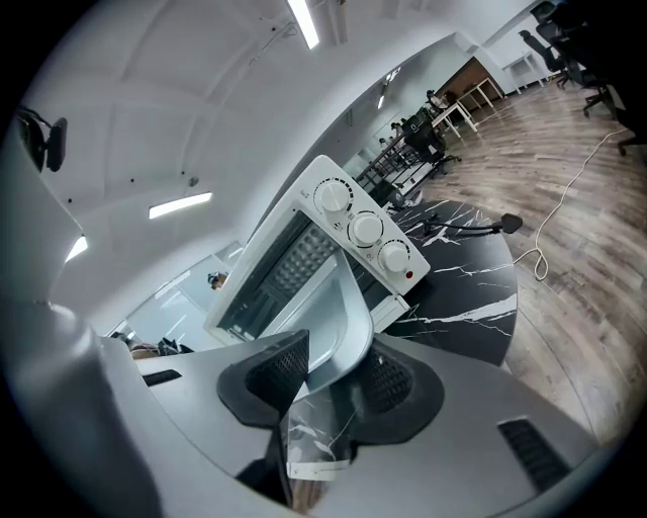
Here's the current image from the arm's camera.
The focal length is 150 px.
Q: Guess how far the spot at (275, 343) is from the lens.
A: about 0.3ft
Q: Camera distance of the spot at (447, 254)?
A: about 0.8ft
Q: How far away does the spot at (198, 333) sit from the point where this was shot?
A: about 6.5ft
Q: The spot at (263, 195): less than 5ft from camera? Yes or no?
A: no
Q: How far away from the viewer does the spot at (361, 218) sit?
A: about 0.7ft
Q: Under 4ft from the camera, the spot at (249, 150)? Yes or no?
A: no
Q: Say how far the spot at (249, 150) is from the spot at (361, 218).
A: about 12.3ft
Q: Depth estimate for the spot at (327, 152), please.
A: about 11.5ft
